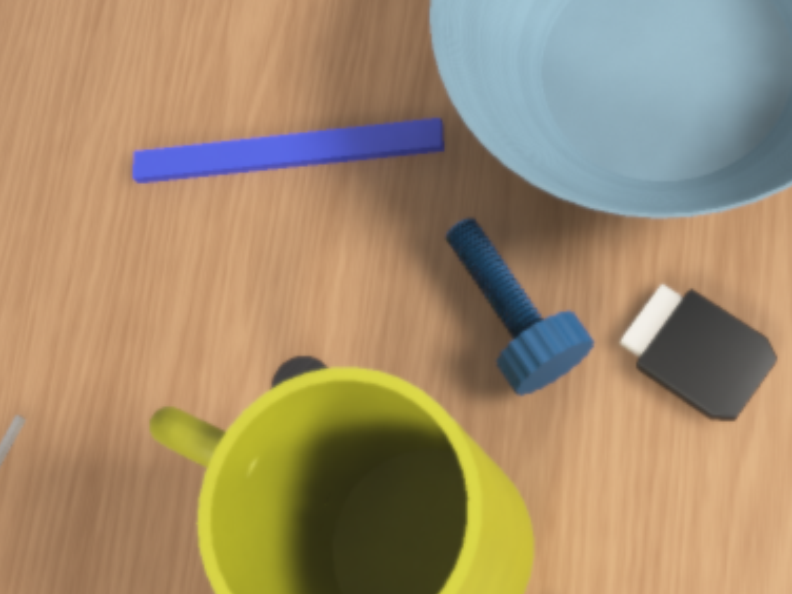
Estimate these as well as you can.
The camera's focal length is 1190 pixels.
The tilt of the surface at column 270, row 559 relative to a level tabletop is 90 deg.
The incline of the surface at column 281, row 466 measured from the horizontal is 90 deg.
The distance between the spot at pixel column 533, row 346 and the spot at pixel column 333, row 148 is 11cm.
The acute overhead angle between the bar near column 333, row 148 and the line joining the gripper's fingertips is 2 deg.
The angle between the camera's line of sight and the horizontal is 69 deg.
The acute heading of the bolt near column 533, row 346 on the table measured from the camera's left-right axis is 59 deg.
